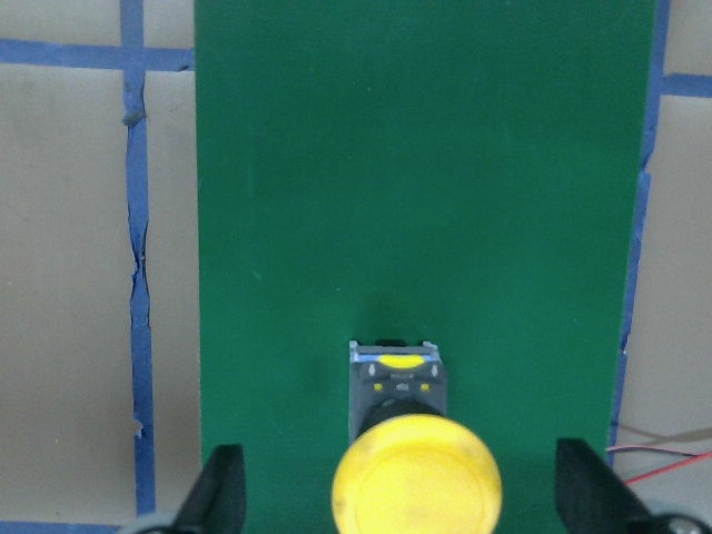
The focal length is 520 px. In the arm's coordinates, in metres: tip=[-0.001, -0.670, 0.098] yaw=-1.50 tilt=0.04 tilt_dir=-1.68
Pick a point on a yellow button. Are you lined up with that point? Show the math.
Yellow button: at (418, 475)
Spot straight below the gripper: (396, 453)
Offset right in the picture ~ 0.003 m
Offset up in the picture ~ 0.006 m, ignoring height (the point only appears below the landing spot because of the viewpoint)
Picture right, in the arm's axes = (cos(yaw), sin(yaw)) = (cos(-1.50), sin(-1.50)) = (0.071, -0.997)
Picture up, in the arm's axes = (-sin(yaw), cos(yaw)) = (0.997, 0.071)
Move = offset right * picture right + offset up * picture up = 0.003 * (0.071, -0.997) + 0.006 * (0.997, 0.071) = (0.006, -0.003) m
Target = tip + move = (-0.001, -0.670) + (0.006, -0.003) = (0.005, -0.673) m
Length of the move = sqrt(0.006**2 + (-0.003)**2) = 0.007 m
Lined up (within 0.02 m)? 0.007 < 0.02, so yes
